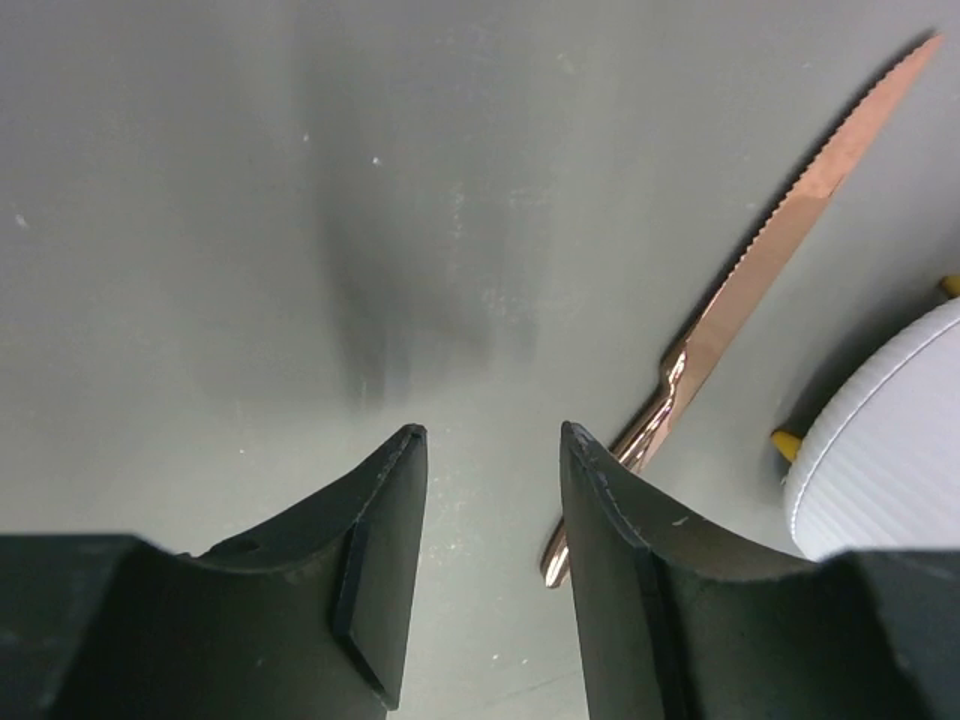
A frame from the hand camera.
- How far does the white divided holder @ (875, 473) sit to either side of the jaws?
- 13.1 centimetres right
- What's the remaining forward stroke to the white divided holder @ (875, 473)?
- 1.8 centimetres
